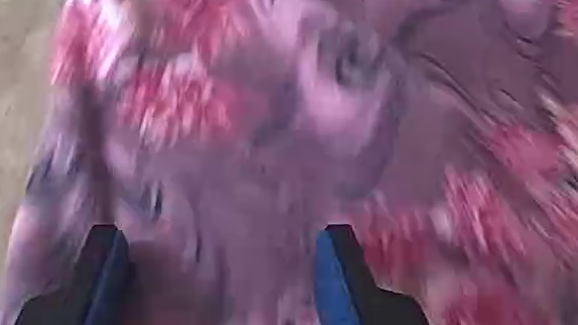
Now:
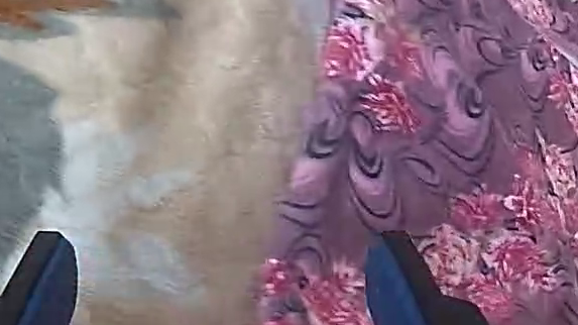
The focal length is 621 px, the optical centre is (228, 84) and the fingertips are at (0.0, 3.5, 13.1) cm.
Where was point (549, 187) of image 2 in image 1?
[570, 176]
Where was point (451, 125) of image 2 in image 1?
[308, 108]
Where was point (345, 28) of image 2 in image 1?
[75, 0]
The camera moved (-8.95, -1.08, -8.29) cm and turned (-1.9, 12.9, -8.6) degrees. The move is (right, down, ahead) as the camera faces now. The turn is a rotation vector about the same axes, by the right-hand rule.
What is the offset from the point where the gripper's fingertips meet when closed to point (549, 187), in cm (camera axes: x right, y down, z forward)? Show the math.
Match in image 1: (570, 176)
Lens distortion: too large to triangulate
Depth ~ 24.7 cm
Right of the camera ~ 14.3 cm
Down from the camera ~ 4.6 cm
From the fingertips = (right, down, depth) - fingertips = (14.3, 4.6, 24.7) - (0.0, 3.5, 13.1) = (14.3, 1.1, 11.6) cm
If I closed now, would that point be between the fingertips? no
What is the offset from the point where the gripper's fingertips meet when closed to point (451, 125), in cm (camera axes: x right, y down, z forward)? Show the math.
Match in image 1: (308, 108)
Lens distortion: small
With the camera's turn undone = (308, 108) rotated by (1.9, -12.9, 8.6) degrees = (165, 88)
Parallax in x = 165 - 451 = -286 px
Pixels from centre = 165 - 228 = -63 px
Depth = (focal length * move right - pixels from centre * move ahead) / parallax = (621 * (-8.95) - (-63) * (-8.29)) / (-286) = (-5557.95 - 522.27) / (-286) = -6080.22 / (-286) = 21.3 cm
Right of the camera ~ 8.1 cm
Down from the camera ~ 1.5 cm
From the fingertips = (right, down, depth) - fingertips = (8.1, 1.5, 21.3) - (0.0, 3.5, 13.1) = (8.1, -2.0, 8.2) cm
If I closed now, would that point be between the fingertips? no
